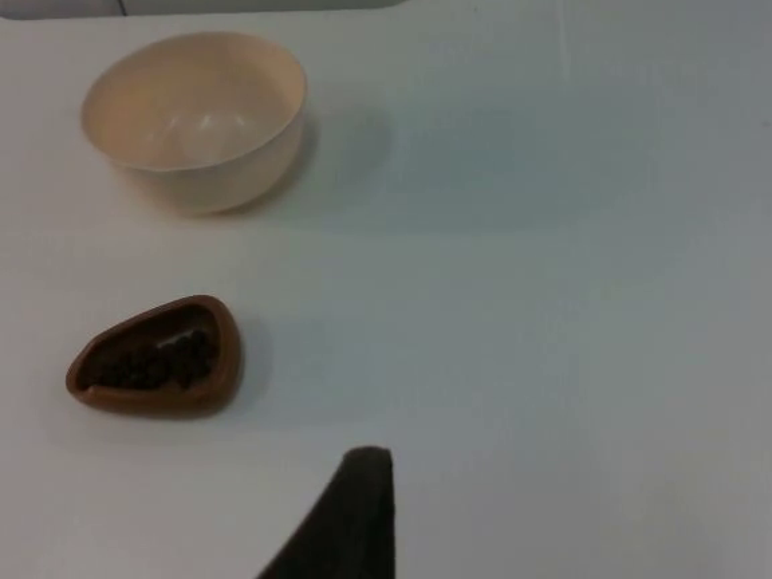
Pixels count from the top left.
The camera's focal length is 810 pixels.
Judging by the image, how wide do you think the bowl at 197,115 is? 141 mm
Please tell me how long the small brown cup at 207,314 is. 92 mm
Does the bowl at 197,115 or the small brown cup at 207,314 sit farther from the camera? the bowl
